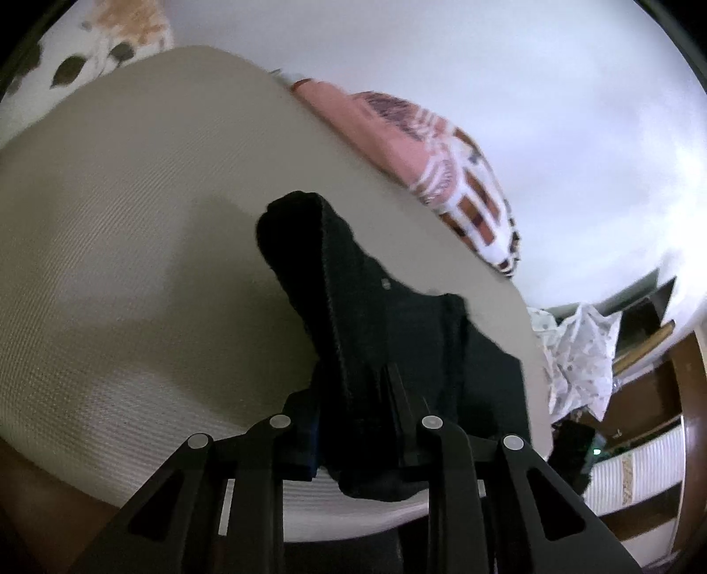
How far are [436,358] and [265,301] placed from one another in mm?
190

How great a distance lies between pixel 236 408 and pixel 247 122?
1.049ft

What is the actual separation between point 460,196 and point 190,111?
0.476 metres

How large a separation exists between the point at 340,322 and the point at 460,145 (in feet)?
2.060

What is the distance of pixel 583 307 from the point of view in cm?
106.4

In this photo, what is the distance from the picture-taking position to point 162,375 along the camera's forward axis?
0.128 m

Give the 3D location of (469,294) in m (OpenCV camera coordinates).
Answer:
(0.215, -0.006, 0.475)

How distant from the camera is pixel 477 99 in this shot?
47.0 centimetres

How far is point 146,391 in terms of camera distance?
0.116m

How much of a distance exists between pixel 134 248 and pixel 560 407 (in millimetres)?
1444

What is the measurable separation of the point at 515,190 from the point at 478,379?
62.6cm

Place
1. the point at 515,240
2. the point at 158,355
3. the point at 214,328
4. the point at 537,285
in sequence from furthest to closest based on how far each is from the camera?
the point at 537,285 → the point at 515,240 → the point at 214,328 → the point at 158,355

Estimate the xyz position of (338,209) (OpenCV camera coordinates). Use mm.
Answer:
(-18, -104, 313)

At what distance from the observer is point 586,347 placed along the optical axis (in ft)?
3.220

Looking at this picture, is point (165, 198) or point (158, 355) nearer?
point (158, 355)

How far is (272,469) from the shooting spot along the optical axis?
5.7cm

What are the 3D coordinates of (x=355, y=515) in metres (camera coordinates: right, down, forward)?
(0.001, 0.167, 0.159)

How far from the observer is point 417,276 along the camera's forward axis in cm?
36.7

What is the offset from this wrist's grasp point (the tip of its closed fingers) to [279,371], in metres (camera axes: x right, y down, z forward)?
(-0.052, 0.018, 0.052)

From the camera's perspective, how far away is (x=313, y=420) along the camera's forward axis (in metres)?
0.079

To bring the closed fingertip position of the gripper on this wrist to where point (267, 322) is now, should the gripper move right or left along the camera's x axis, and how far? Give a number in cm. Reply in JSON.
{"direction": "left", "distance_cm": 6.3}

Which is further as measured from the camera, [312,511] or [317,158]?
[317,158]

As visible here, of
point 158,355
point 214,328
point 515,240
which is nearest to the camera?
point 158,355

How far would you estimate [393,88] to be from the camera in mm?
478

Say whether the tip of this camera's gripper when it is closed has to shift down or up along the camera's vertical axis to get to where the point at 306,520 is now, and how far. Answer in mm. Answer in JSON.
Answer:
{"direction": "down", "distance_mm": 118}

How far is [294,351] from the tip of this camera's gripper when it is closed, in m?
0.081

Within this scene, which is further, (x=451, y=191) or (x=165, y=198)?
(x=451, y=191)
